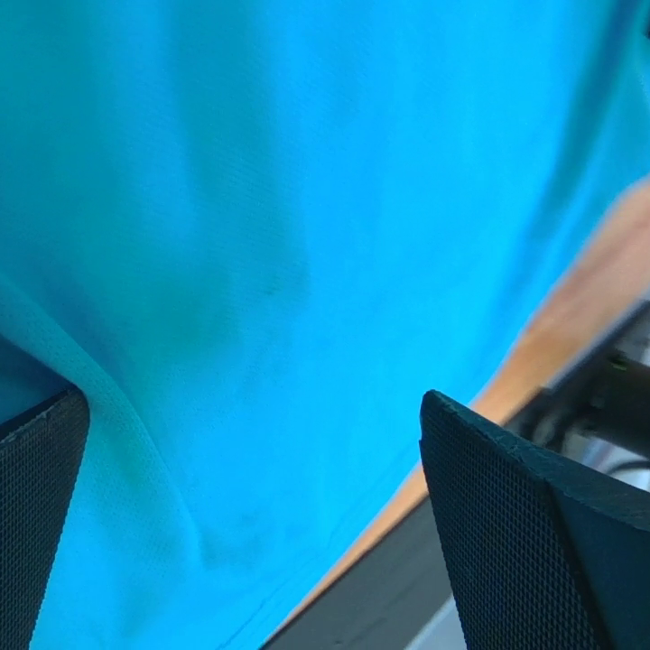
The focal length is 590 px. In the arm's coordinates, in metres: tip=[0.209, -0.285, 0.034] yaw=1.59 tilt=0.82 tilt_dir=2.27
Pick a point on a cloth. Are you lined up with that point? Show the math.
Cloth: at (229, 210)
Where the gripper would land, going straight down: (181, 363)
Offset right in the image ≈ 0.017 m
Offset up in the image ≈ 0.044 m
Image right, in the arm's axes = (cos(yaw), sin(yaw)) = (cos(1.59), sin(1.59)) = (-0.019, 1.000)
Image up, in the arm's axes = (-sin(yaw), cos(yaw)) = (-1.000, -0.019)
Move = offset right · image right + offset up · image up = 0.017 · (-0.019, 1.000) + 0.044 · (-1.000, -0.019) = (-0.044, 0.016) m
Target = tip + move = (0.209, -0.285) + (-0.044, 0.016) = (0.165, -0.269) m
Length of the move = √((-0.044)² + 0.016²) = 0.047 m
Lined up (within 0.02 m)? 0.047 ≥ 0.02, so no
